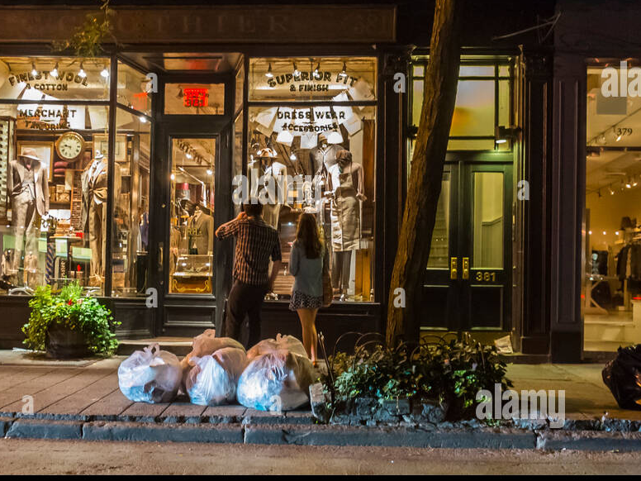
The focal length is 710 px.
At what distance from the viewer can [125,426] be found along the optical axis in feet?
21.8

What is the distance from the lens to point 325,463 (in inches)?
235

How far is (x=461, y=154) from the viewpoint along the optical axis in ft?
38.1

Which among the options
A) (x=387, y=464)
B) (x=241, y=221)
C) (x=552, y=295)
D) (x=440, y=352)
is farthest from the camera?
(x=552, y=295)

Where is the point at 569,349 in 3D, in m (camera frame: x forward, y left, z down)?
(10.49, -3.56, 1.56)

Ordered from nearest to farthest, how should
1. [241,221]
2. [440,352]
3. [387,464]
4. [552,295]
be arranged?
1. [387,464]
2. [440,352]
3. [241,221]
4. [552,295]

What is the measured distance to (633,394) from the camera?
7494 mm

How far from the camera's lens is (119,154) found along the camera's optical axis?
11316mm

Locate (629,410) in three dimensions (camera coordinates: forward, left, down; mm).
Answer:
(7530, -3155, 1736)

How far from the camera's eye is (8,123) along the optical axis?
11.1 m

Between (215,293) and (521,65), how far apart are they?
234 inches

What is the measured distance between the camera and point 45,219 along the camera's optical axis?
36.9ft

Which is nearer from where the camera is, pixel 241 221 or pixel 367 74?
pixel 241 221

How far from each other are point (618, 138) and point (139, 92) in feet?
25.1

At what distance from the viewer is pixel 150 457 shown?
5978mm

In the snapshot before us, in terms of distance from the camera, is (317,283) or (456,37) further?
(317,283)

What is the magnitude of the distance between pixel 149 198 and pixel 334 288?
11.4ft

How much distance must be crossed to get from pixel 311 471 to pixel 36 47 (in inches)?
326

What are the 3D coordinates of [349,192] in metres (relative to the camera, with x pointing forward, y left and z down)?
(10.93, -0.44, -0.73)

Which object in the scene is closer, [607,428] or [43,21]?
[607,428]

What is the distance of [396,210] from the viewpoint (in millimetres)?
10655

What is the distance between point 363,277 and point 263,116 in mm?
2929

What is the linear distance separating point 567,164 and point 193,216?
19.5 feet
